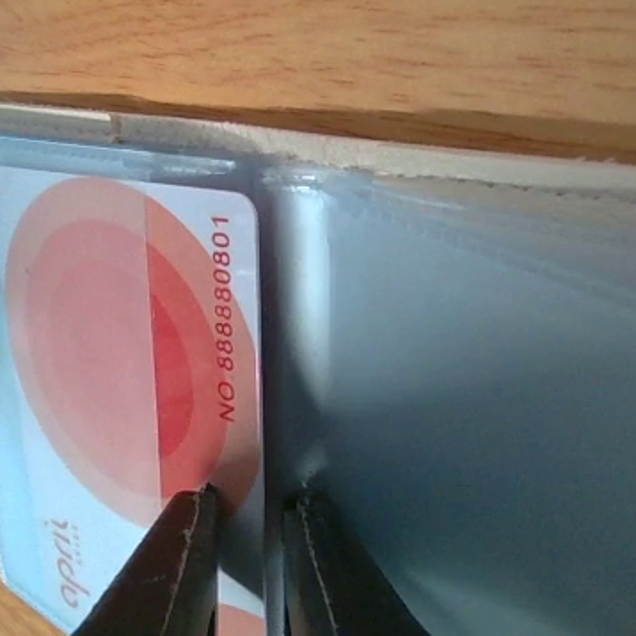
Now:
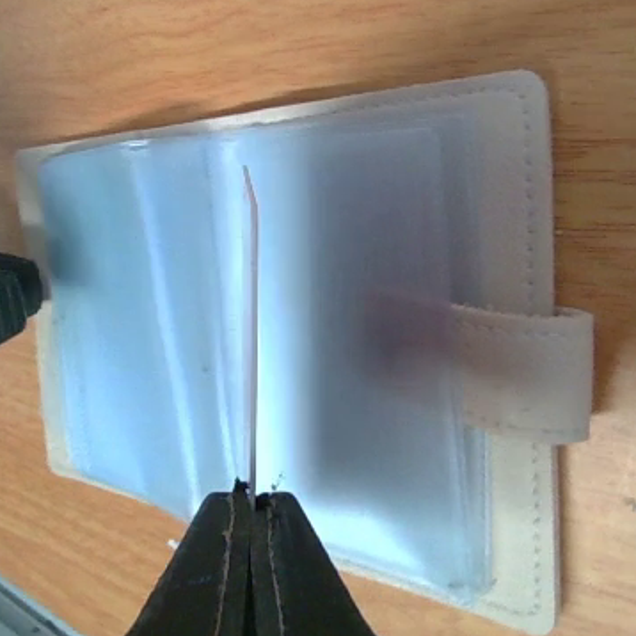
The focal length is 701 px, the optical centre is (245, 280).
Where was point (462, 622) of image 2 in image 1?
out of view
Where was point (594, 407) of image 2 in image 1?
out of view
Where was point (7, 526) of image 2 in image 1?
out of view
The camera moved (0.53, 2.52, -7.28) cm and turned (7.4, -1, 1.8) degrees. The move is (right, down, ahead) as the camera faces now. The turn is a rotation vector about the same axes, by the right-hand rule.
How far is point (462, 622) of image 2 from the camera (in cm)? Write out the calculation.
Same point in image 1: out of view, so can't triangulate
Depth by eye ~ 14.7 cm
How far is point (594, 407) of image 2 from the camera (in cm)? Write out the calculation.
Same point in image 1: out of view, so can't triangulate
Depth by eye ~ 12.1 cm
